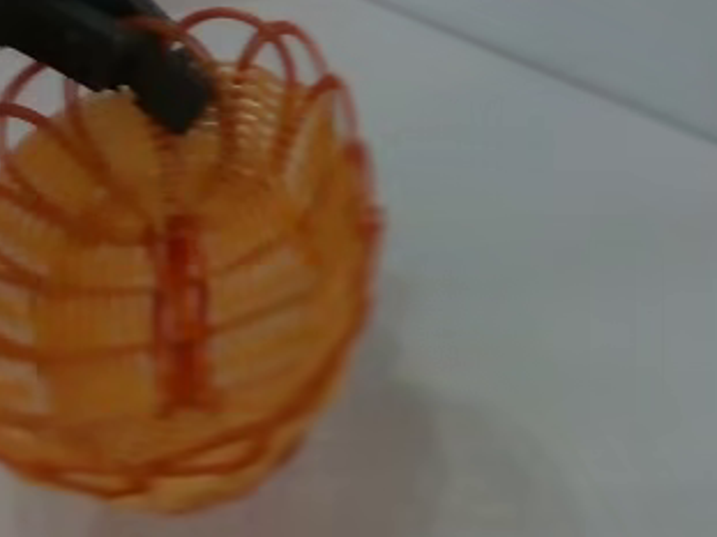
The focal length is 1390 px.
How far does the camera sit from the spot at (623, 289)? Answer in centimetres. roughly 50.7 cm
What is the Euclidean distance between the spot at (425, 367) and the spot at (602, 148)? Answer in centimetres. roughly 20.5 cm
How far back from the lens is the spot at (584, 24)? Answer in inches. roughly 27.0 in
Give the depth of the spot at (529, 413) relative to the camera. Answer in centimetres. roughly 43.5 cm
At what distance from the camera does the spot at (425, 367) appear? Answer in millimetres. roughly 463 mm
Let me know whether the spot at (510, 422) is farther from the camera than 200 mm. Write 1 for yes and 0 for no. 1
